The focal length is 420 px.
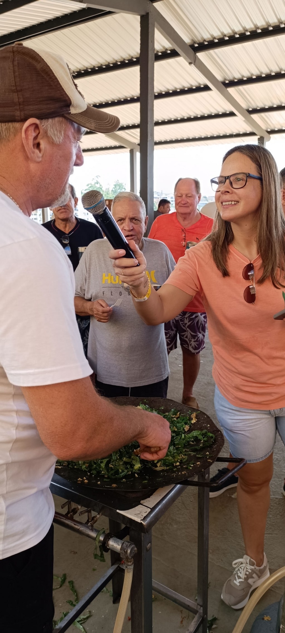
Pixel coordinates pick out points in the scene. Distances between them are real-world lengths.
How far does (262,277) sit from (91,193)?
0.85 metres

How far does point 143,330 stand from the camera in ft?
7.82

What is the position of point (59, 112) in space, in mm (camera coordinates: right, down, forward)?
(-180, -440, 897)

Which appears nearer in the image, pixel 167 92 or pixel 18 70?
pixel 18 70

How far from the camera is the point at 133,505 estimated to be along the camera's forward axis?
4.05 feet

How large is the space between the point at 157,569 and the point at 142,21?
5.38m

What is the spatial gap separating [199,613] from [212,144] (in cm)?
994

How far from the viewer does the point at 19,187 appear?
2.95ft

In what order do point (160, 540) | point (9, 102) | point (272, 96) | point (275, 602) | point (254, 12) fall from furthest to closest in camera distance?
point (272, 96) → point (254, 12) → point (160, 540) → point (275, 602) → point (9, 102)

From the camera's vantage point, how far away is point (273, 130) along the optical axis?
29.9 ft

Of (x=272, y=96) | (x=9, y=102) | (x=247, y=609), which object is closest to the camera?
(x=9, y=102)

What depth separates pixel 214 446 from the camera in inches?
56.9

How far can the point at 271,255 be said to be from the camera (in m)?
1.81

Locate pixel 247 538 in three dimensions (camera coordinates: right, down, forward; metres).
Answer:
(0.51, 1.07, 2.00)

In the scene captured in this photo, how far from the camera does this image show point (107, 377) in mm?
2420

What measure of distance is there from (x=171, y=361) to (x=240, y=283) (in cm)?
388

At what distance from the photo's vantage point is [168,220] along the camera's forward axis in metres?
4.16

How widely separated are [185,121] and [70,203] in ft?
21.9

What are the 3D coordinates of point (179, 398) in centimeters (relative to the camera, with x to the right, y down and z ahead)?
(39, 86, 438)

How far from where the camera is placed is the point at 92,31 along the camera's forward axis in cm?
554

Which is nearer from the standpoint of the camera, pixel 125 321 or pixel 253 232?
pixel 253 232

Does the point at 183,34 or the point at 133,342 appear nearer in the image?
the point at 133,342

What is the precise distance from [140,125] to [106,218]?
4153 mm
